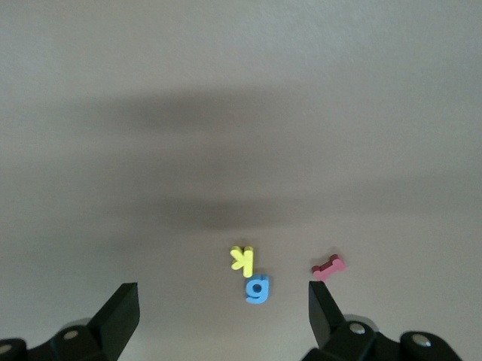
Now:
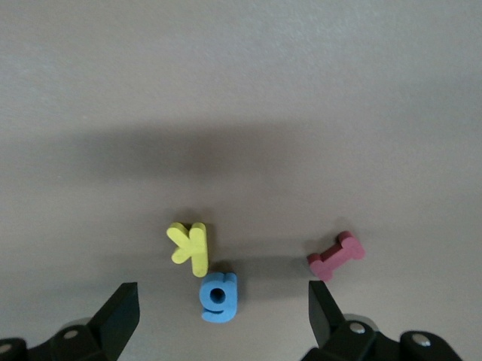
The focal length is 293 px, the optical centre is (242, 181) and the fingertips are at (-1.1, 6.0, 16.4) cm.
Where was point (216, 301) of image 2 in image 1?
[255, 291]
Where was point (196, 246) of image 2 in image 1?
[247, 260]
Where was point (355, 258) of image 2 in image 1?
[340, 270]
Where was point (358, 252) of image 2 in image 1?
[342, 267]
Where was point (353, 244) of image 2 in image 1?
[339, 262]
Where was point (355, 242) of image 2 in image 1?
[340, 261]
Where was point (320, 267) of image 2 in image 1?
[319, 274]
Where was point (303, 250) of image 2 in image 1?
[309, 263]
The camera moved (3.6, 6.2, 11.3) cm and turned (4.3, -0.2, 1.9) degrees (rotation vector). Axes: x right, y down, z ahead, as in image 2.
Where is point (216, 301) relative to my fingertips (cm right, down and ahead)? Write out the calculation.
Same point in image 1: (255, 291)
Lens distortion: small
Corrected for the turn = (255, 291) rotated by (-4.3, 0.2, -1.9) degrees = (261, 316)
Disparity in x = 261 - 216 = 45 px
Pixels from centre = 261 - 242 = 19 px
Depth = (focal length × move right - pixels from centre × move ahead) / disparity = (293 × 3.6 - 19 × 11.3) / 45 = (1054.8 - 214.7) / 45 = 840.1 / 45 = 18.7 cm
Right of the camera = (x - centre x) × depth / focal length = (216 - 242) × 18.7 / 293 = -1.7 cm
Down from the camera = (y - centre y) × depth / focal length = (301 - 181) × 18.7 / 293 = 7.7 cm
Offset = (right, down, depth) - fingertips = (-1.7, 7.7, 18.7) - (-1.1, 6.0, 16.4) = (-0.6, 1.7, 2.3) cm
Would closing now pinch that exact spot? no
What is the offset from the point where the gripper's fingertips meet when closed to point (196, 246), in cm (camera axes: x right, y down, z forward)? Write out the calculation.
Same point in image 1: (247, 260)
Lens distortion: small
Corrected for the turn = (247, 260) rotated by (-4.3, 0.2, -1.9) degrees = (251, 284)
Disparity in x = 251 - 196 = 55 px
Pixels from centre = 251 - 242 = 9 px
Depth = (focal length × move right - pixels from centre × move ahead) / disparity = (293 × 3.6 - 9 × 11.3) / 55 = (1054.8 - 101.7) / 55 = 953.1 / 55 = 17.3 cm
Right of the camera = (x - centre x) × depth / focal length = (196 - 242) × 17.3 / 293 = -2.7 cm
Down from the camera = (y - centre y) × depth / focal length = (246 - 181) × 17.3 / 293 = 3.8 cm
Offset = (right, down, depth) - fingertips = (-2.7, 3.8, 17.3) - (-1.1, 6.0, 16.4) = (-1.6, -2.2, 0.9) cm
Would closing now pinch that exact spot? no
